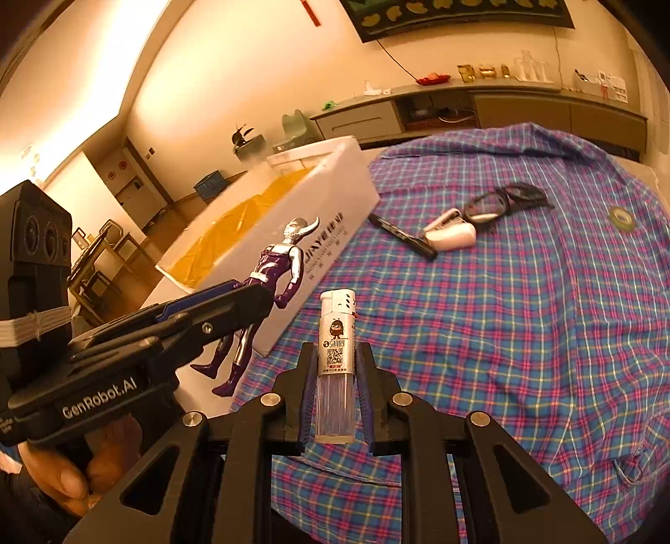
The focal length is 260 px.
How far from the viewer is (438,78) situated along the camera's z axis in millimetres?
1154

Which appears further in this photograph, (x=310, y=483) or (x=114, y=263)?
(x=114, y=263)

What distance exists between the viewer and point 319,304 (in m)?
0.320

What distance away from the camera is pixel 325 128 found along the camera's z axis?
1.717 meters

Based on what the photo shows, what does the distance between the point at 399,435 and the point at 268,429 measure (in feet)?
0.129

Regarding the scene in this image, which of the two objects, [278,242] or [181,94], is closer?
[278,242]

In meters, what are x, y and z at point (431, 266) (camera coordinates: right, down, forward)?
(0.113, -0.021, 0.286)

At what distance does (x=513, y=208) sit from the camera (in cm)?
27.6

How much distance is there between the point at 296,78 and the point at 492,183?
2.137 m

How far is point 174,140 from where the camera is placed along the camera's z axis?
297.2cm

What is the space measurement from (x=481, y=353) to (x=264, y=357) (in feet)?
0.785

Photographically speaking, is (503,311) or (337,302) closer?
(337,302)

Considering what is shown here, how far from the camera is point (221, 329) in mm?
117

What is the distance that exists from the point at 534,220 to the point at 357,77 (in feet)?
6.125

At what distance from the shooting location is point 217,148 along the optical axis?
2802mm

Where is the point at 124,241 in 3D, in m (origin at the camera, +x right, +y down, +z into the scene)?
(-3.659, -0.755, 3.362)

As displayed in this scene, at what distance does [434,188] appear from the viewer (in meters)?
0.387
